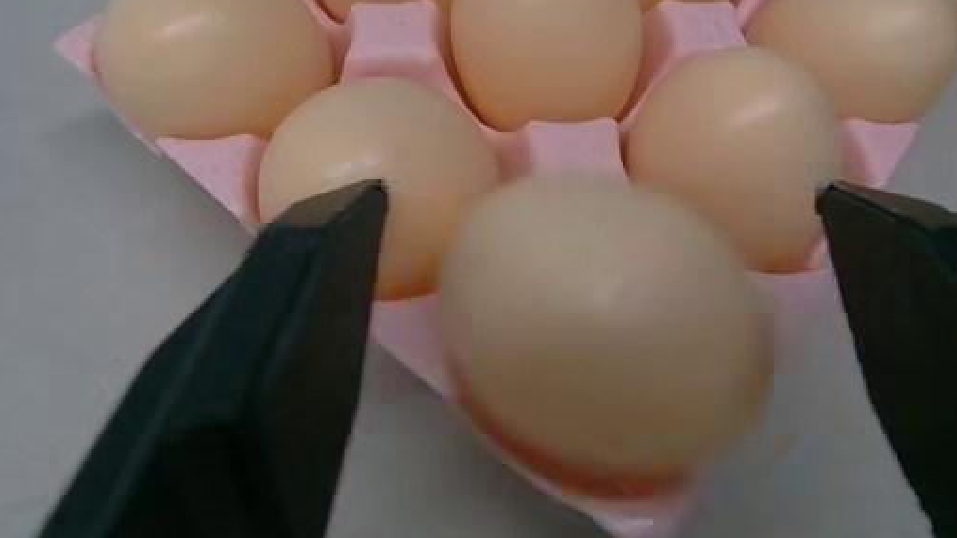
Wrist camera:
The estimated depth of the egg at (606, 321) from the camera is 9.5 cm.
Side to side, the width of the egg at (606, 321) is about 4.9 cm.
